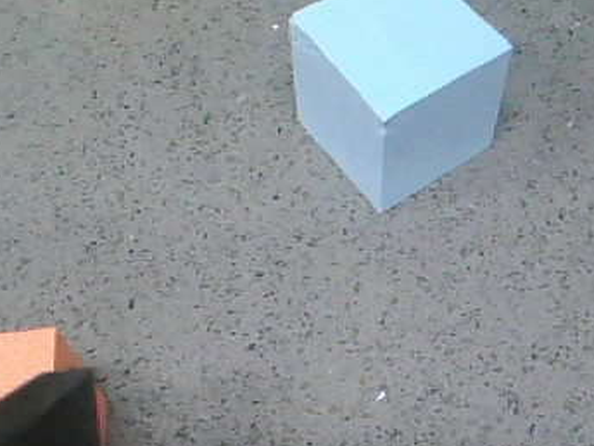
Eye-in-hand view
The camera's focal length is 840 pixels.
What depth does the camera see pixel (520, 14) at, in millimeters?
Approximately 392 millimeters.

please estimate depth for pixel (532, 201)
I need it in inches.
Approximately 13.3 inches.

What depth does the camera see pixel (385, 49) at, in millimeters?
Approximately 304 millimeters.

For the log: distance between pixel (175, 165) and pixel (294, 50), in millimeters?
Approximately 71 millimeters.

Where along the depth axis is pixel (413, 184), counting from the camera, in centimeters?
Approximately 33.5 centimeters.

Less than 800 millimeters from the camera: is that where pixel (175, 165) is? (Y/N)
Y.

